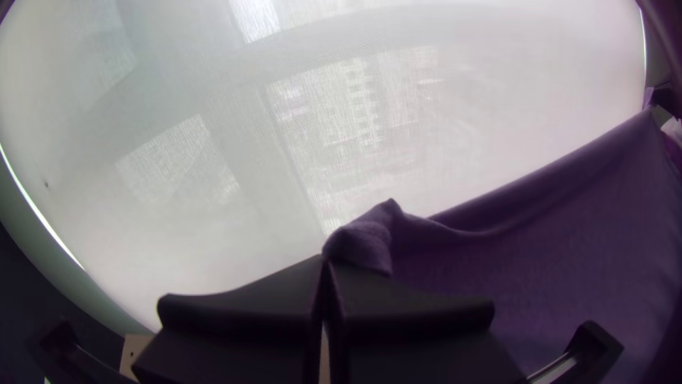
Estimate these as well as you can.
Question: Could you tell me how far apart the point at (300, 346) and the point at (450, 194) really are? Tell me briefly.
Answer: I get 0.414 m.

Question: I'm trying to tell which is farther from the camera, the point at (212, 267) or the point at (416, 11). Tell me briefly.
Answer: The point at (212, 267), it's more distant.

Question: Calculate the distance from the point at (212, 267) to the point at (256, 239). Tell me briefly.
Answer: Roughly 0.123 m.

Question: How much distance separates the camera from the point at (300, 346)? Tell me briefly.
Answer: Around 0.039 m.

Question: If I'm looking through this camera, how far away is the point at (256, 239)? Tell me briefly.
Answer: It's about 0.402 m away.

Question: What's the depth to the point at (450, 194)? Tell me briefly.
Answer: It's 0.387 m away.

